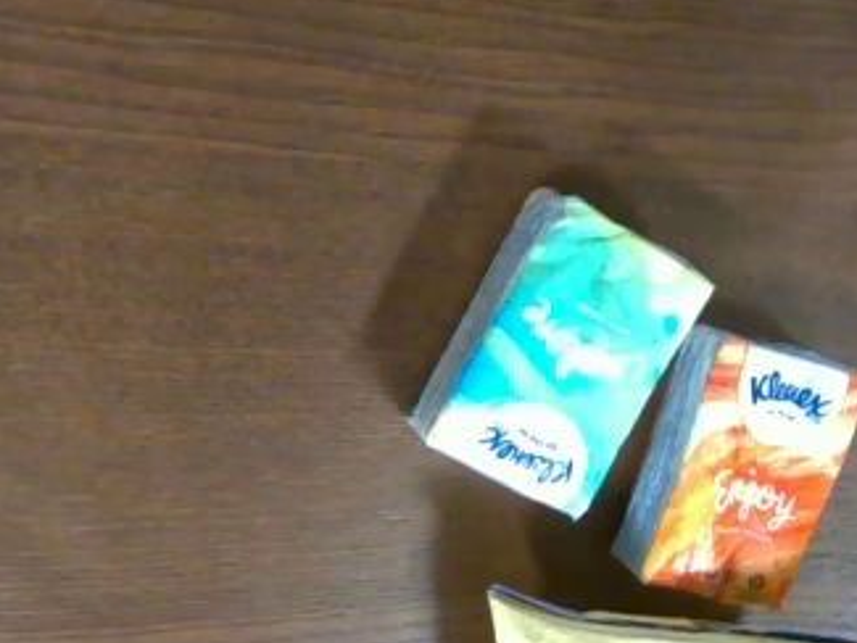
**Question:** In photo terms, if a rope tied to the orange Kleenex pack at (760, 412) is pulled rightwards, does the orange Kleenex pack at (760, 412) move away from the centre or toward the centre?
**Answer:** away from the centre

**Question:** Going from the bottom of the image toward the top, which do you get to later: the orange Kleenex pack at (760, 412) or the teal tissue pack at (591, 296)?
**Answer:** the teal tissue pack

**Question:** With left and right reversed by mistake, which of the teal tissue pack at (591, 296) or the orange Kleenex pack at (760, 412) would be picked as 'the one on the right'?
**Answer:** the teal tissue pack

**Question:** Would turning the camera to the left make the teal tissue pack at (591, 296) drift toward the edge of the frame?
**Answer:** yes

